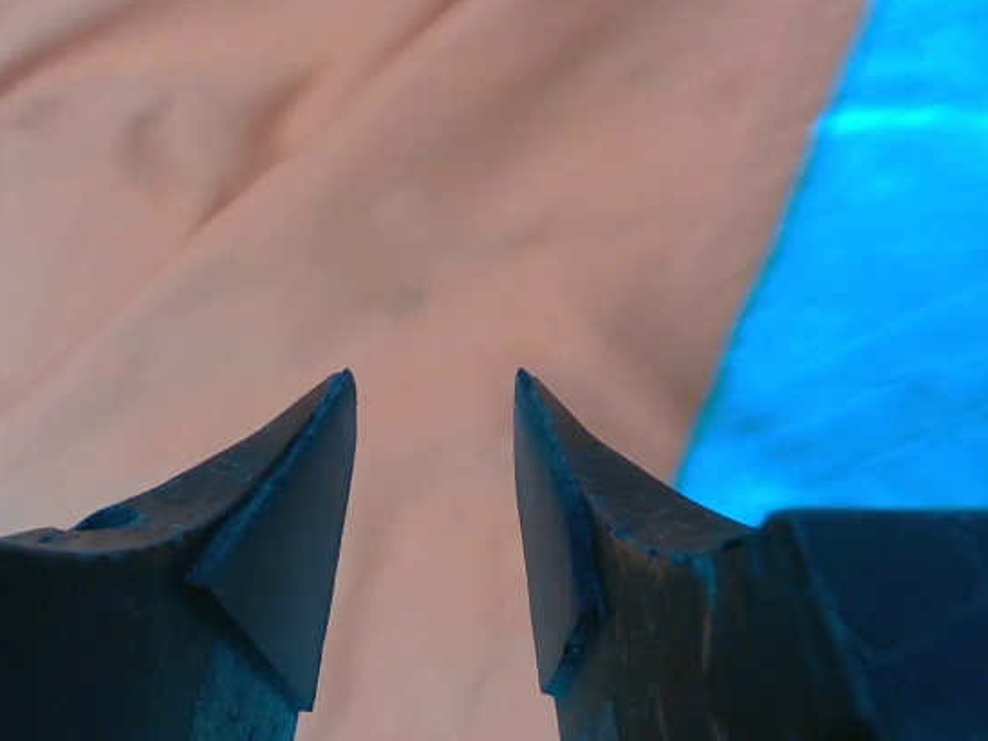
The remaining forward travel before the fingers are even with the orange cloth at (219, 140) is 11.1 centimeters.
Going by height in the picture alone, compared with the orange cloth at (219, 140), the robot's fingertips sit lower.
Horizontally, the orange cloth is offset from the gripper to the left.
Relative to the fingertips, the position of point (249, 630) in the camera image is lower.
